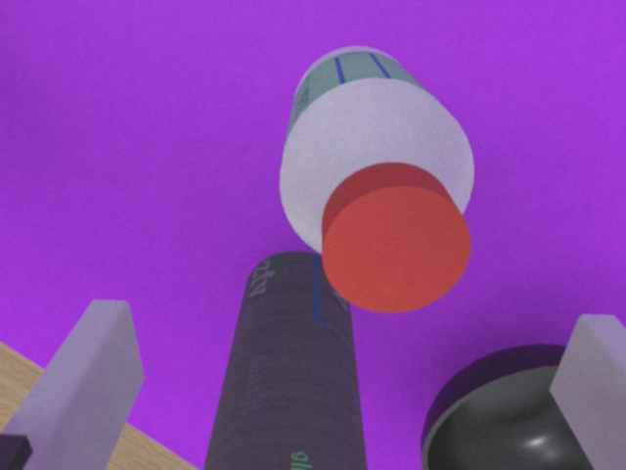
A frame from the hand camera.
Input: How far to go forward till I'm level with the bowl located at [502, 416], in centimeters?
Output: 11.3 centimeters
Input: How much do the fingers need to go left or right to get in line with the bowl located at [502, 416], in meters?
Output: Right 0.106 meters
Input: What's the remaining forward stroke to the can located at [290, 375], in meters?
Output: 0.033 meters
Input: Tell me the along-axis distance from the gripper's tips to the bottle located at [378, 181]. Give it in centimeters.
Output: 0.7 centimeters
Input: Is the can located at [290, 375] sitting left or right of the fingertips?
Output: Left
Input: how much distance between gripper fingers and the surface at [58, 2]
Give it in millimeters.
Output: 170 millimeters
